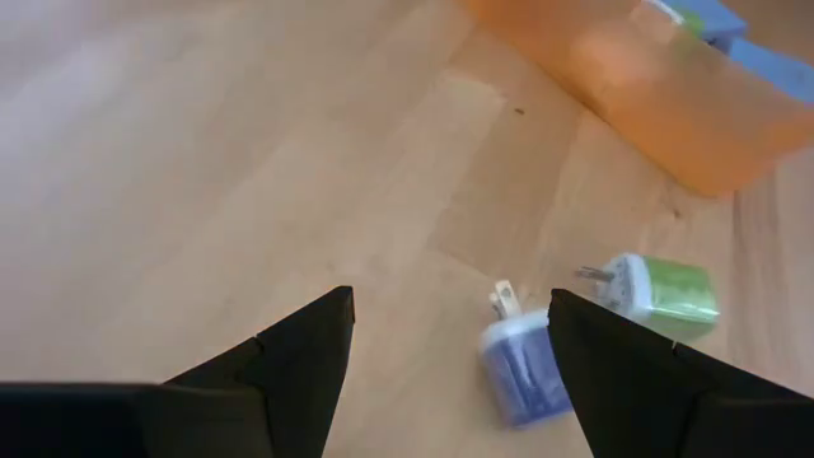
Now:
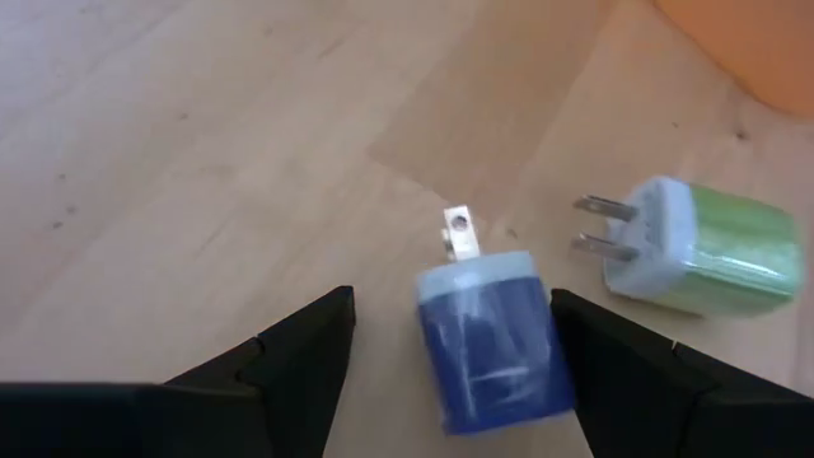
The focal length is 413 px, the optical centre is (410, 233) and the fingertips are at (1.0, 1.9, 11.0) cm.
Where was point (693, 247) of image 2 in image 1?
[651, 297]
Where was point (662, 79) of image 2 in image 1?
[618, 177]
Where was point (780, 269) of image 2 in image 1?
[704, 307]
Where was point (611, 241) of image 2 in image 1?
[600, 296]
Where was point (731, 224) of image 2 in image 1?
[672, 281]
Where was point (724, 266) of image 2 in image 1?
[671, 308]
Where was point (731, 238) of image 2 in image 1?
[673, 290]
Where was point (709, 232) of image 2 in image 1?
[659, 287]
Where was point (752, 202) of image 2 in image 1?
[683, 266]
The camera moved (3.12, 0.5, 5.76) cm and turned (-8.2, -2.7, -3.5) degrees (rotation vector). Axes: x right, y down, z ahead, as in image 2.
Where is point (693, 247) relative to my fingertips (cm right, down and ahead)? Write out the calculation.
Same point in image 1: (651, 297)
Lens distortion: small
With the camera's turn undone = (651, 297) rotated by (8.2, 2.7, 3.5) degrees = (671, 254)
Parallax in x = 671 − 693 = -22 px
Pixels from centre = 671 − 410 = 261 px
Depth = (focal length × move right − pixels from centre × move ahead) ÷ parallax = (413 × 3.12 − 261 × 5.76) ÷ (-22) = (1288.56 − 1503.36) ÷ (-22) = -214.8 ÷ (-22) = 9.8 cm
Right of the camera = (x − centre x) × depth ÷ focal length = (693 − 410) × 9.8 ÷ 413 = 6.7 cm
Down from the camera = (y − centre y) × depth ÷ focal length = (247 − 233) × 9.8 ÷ 413 = 0.3 cm
From the fingertips = (right, down, depth) − fingertips = (6.7, 0.3, 9.8) − (1.0, 1.9, 11.0) = (5.7, -1.6, -1.2) cm
Is that point where the fingertips would close? no
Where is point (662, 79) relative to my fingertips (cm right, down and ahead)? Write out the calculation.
Same point in image 1: (618, 177)
Lens distortion: small
With the camera's turn undone = (618, 177) rotated by (8.2, 2.7, 3.5) degrees = (655, 127)
Parallax in y = 127 − 79 = 48 px
Pixels from centre = 127 − 233 = -106 px
Depth = (focal length × move down − pixels from centre × move ahead) ÷ parallax = (413 × 0.5 − (-106) × 5.76) ÷ 48 = (206.5 − (-610.56)) ÷ 48 = 817.06 ÷ 48 = 17.0 cm
Right of the camera = (x − centre x) × depth ÷ focal length = (662 − 410) × 17.0 ÷ 413 = 10.4 cm
Down from the camera = (y − centre y) × depth ÷ focal length = (79 − 233) × 17.0 ÷ 413 = -6.3 cm
From the fingertips = (right, down, depth) − fingertips = (10.4, -6.3, 17.0) − (1.0, 1.9, 11.0) = (9.4, -8.2, 6.0) cm
Is that point where the fingertips would close? no
